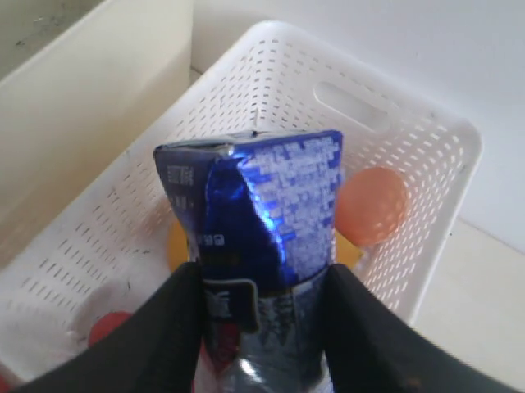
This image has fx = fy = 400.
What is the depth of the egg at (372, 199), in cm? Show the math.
Actual span ≈ 5.0 cm
Edge pixels: (372, 168), (372, 245)
Apparent span = 245 - 168 = 77 px
Depth = focal length * actual span / apparent span = 400 * 5.0 / 77 = 26.0 cm
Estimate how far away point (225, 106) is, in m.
0.253
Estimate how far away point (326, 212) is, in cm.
10.2
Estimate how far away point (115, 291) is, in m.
0.239
